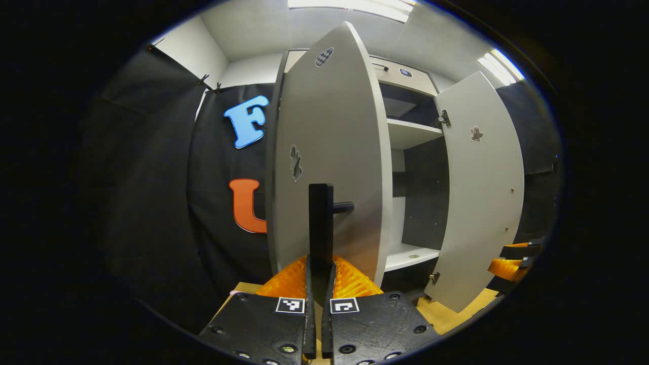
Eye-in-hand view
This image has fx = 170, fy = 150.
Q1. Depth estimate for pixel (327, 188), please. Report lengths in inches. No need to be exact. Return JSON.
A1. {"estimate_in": 5}

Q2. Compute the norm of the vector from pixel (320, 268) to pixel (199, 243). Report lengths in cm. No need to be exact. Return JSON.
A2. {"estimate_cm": 78}

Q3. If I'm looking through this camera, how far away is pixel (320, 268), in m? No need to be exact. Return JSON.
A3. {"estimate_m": 0.12}

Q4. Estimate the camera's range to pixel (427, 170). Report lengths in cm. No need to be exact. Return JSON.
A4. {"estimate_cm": 48}

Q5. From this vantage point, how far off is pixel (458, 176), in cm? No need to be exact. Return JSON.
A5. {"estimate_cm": 33}

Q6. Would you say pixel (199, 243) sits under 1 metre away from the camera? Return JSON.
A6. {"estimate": true}

